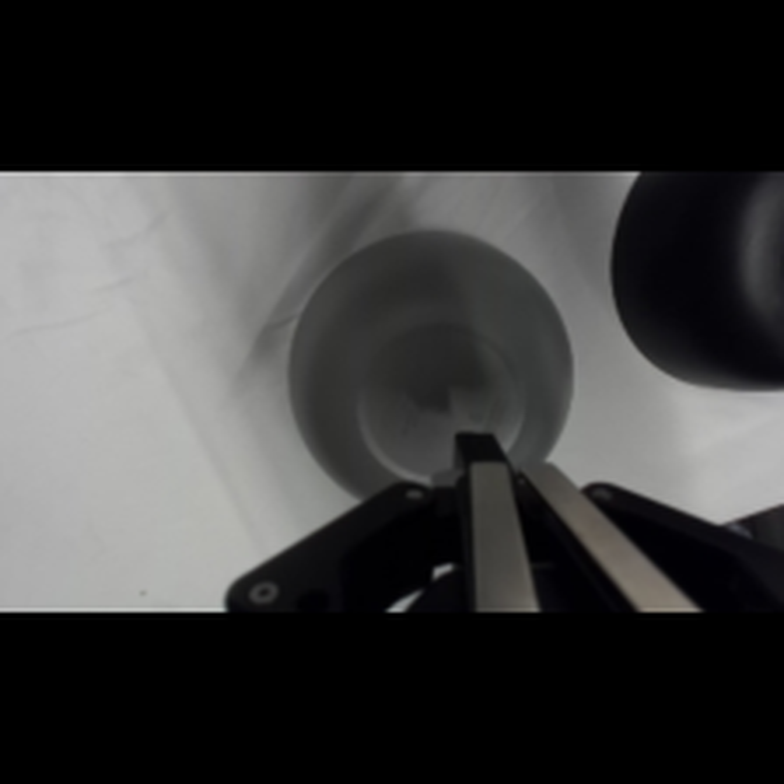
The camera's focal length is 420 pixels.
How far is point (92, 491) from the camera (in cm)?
28.4
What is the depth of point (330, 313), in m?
0.232
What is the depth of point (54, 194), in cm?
23.6
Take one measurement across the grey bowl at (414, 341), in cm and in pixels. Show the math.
Actual size ≈ 15.8 cm
Edge pixels: (291, 384), (566, 329)
Size in the image = √((566 - 291)² + (384 - 329)²) = 280 px
